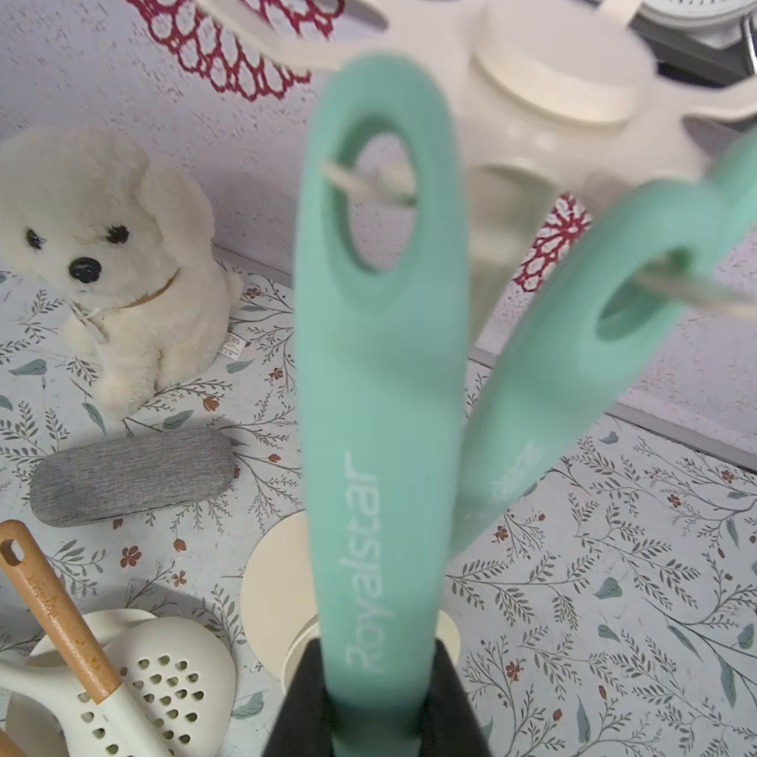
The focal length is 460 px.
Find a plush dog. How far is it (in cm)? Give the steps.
Location: (98, 219)
Edge pixels: (54, 289), (201, 190)
Span in the image = √((201 − 54)² + (289 − 190)²) = 177 px
Actual span ≈ 12.5 cm
Depth = focal length × actual span ÷ span in the image = 460 × 12.5 ÷ 177 = 32.5 cm
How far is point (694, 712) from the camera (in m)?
0.427
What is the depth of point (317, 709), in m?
0.075
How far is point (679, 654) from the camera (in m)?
0.450
